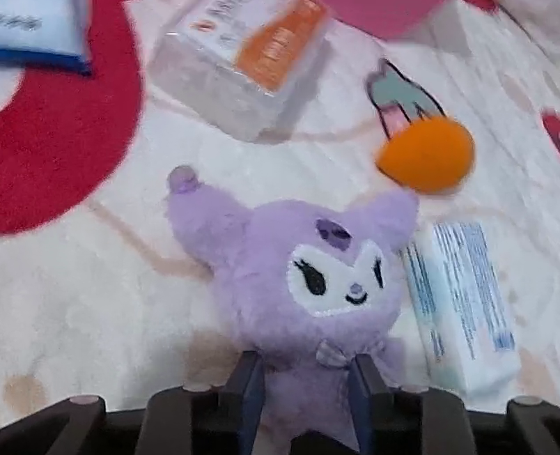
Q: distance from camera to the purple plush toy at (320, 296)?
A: Around 16 cm.
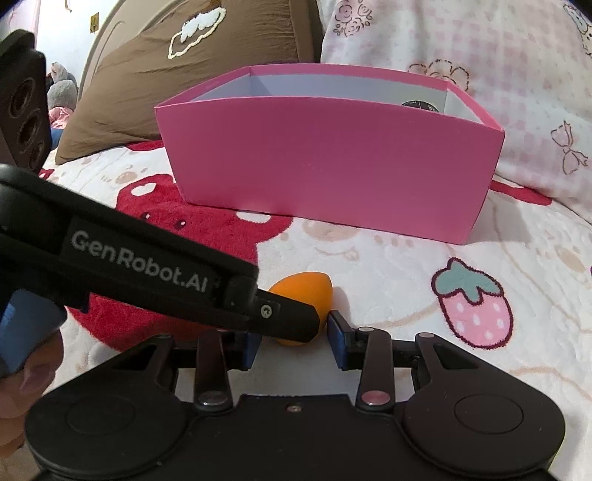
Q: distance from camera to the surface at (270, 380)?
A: Around 14 cm.
